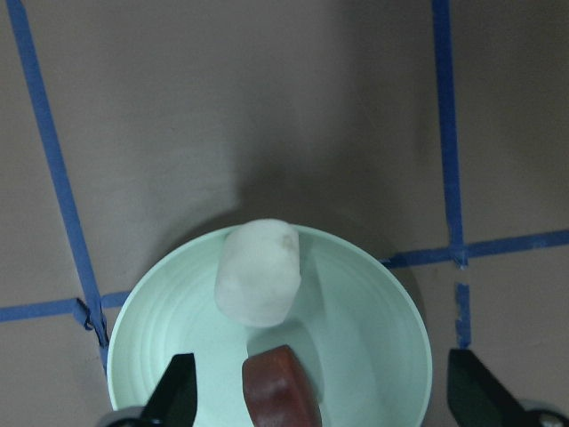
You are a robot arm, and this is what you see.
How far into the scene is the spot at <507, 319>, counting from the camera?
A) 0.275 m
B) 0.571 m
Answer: A
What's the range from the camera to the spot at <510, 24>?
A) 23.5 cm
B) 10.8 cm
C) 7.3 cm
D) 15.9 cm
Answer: A
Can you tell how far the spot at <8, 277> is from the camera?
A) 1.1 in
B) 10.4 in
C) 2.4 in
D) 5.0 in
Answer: B
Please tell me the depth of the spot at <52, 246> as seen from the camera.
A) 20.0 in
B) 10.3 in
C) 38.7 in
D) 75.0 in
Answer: B
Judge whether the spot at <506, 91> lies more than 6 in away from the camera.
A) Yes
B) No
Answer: A
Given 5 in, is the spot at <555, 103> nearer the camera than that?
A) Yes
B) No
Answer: B
